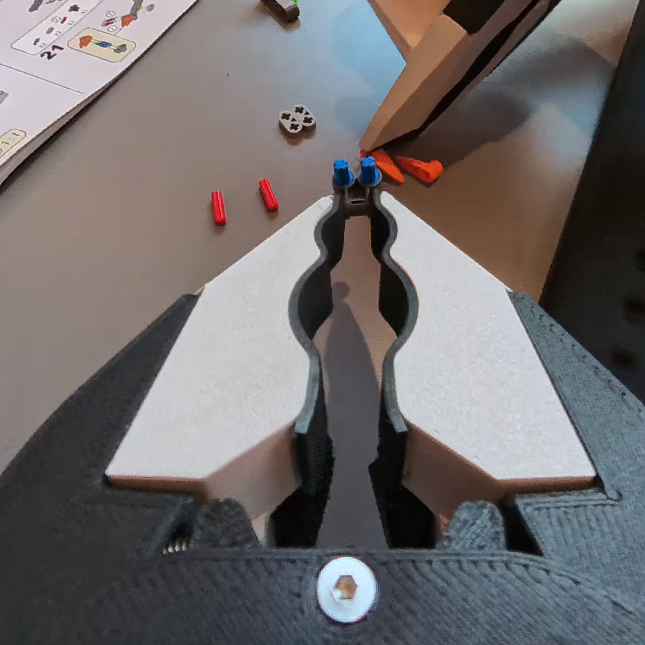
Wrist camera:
Q: Which lies at the greater depth: point (409, 547) or the grey table at (128, 292)?
A: the grey table at (128, 292)
Q: How far does the grey round connector at (293, 123) lie from the point of view of this shot?
A: approx. 0.228 m
Q: Compare the depth of point (131, 111) and point (228, 285). Which is farther?
A: point (131, 111)
Q: distance from camera to point (30, 443)?
A: approx. 0.076 m
